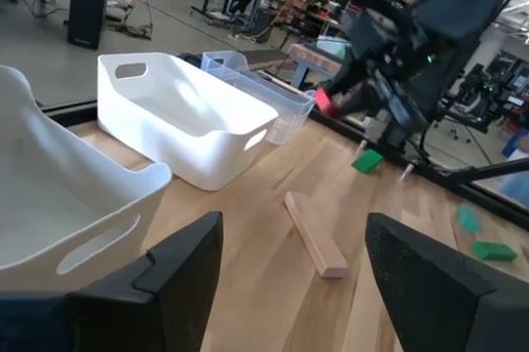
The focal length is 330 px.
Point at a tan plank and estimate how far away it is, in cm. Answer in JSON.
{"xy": [314, 235], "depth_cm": 35.8}
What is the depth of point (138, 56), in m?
0.429
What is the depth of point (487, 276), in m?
0.066
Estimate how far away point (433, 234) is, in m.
0.496
